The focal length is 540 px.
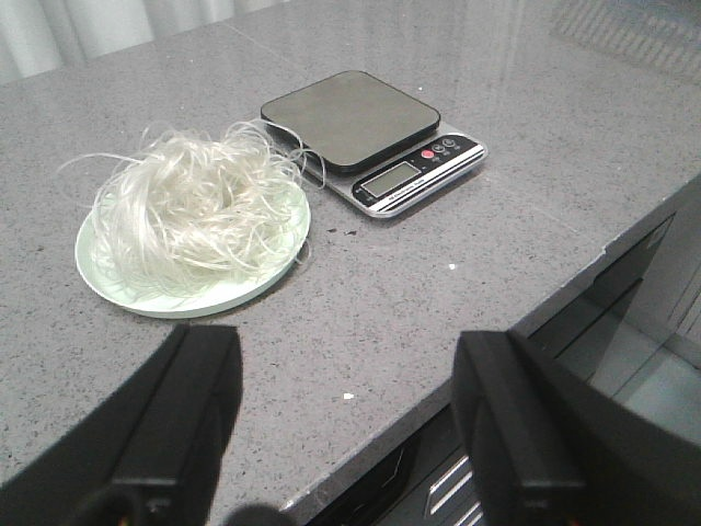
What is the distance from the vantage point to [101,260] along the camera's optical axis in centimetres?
41.5

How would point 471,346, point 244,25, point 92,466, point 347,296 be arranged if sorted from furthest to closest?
point 244,25, point 347,296, point 471,346, point 92,466

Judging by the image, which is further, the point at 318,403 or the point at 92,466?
the point at 318,403

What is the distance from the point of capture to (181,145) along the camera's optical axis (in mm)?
401

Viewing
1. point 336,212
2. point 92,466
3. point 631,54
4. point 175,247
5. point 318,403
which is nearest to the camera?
point 92,466

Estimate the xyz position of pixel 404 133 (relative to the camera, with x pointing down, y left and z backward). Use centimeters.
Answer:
(-9.8, -4.9, -49.8)

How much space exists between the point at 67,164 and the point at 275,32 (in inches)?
14.35

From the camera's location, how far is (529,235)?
44.5cm

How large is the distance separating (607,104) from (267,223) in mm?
410

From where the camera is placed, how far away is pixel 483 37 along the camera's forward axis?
0.73 meters

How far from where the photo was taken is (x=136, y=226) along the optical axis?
0.37m

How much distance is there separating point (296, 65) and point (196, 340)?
2.086 ft

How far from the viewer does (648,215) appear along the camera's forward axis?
0.47m

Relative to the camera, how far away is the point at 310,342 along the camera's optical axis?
37.2 cm

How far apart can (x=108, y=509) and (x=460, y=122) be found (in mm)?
554

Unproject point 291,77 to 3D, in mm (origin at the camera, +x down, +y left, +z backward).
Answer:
(-199, 73, -664)

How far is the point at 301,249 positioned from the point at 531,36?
1.630 ft

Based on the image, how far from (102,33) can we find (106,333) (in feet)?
1.67

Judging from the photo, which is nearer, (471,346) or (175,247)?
(471,346)

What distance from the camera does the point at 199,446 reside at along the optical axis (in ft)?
0.27

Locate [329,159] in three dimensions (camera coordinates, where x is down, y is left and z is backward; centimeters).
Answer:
(-6.9, 1.9, -46.7)

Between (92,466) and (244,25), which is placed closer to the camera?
(92,466)

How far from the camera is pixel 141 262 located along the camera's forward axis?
1.223ft
